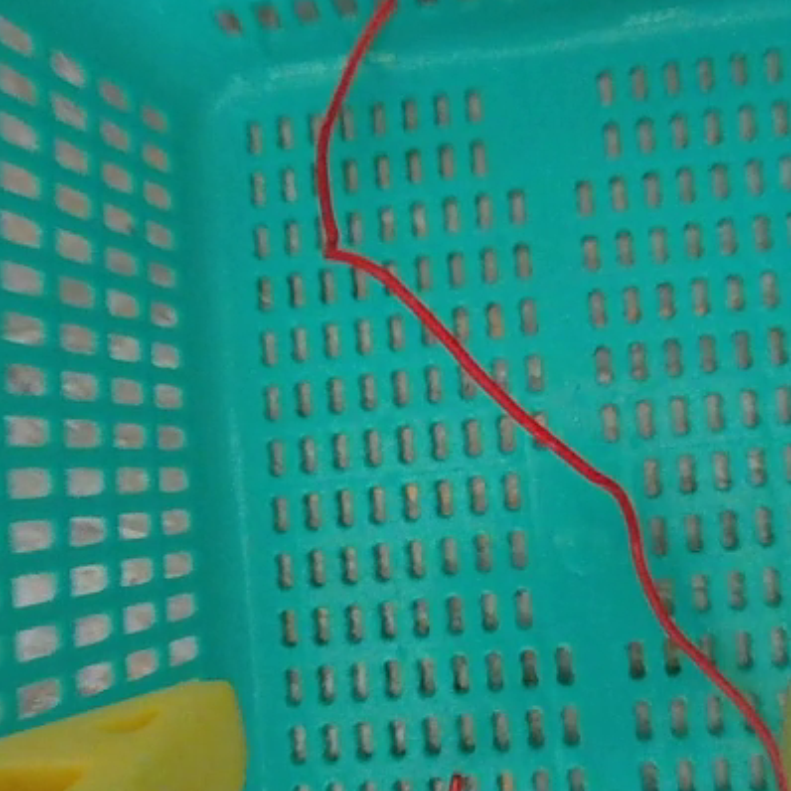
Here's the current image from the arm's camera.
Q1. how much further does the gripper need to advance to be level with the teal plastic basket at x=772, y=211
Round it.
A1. 14 cm

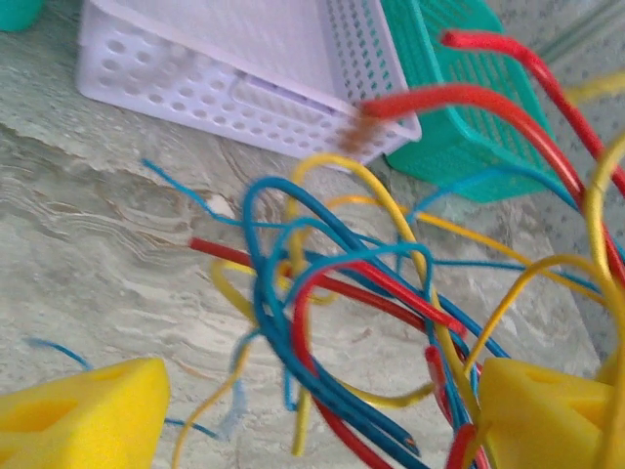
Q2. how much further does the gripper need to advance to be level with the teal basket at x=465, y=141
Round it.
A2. 28 cm

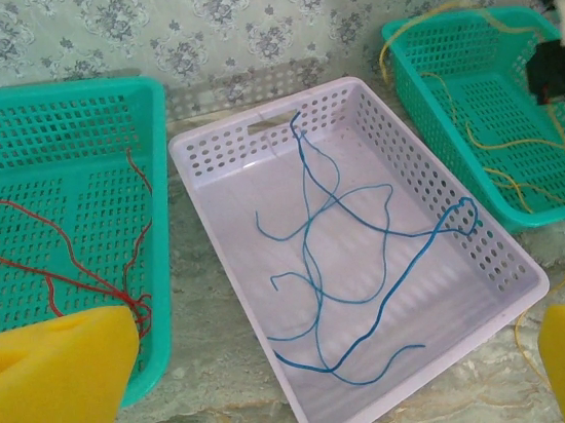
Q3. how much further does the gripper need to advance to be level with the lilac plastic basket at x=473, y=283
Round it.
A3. 29 cm

